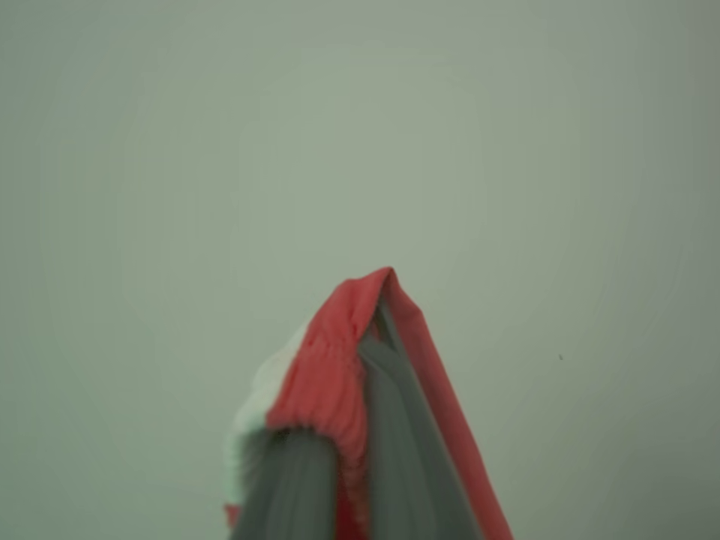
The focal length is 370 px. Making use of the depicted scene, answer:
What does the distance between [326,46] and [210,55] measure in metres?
0.16

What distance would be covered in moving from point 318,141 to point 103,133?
29.0 cm

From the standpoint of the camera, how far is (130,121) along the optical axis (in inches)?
18.88

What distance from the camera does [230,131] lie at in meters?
0.49

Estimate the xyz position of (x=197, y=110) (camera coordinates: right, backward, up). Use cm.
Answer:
(-22.3, -49.2, 21.9)

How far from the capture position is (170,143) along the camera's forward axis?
48.4 cm

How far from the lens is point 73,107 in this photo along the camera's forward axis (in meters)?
0.47

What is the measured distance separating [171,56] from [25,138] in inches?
8.81

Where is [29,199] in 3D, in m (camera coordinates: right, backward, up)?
(-0.437, -0.452, 0.094)

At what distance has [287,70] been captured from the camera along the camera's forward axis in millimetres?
504

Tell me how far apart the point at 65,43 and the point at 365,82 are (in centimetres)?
41.4

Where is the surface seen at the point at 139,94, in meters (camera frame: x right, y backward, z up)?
(-0.301, -0.482, 0.239)

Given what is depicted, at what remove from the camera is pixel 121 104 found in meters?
0.48

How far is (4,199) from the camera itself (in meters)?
0.45

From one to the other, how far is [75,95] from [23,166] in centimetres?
11.7

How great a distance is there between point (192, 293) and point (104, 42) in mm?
366

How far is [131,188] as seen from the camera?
0.47 m

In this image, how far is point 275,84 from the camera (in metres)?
0.50
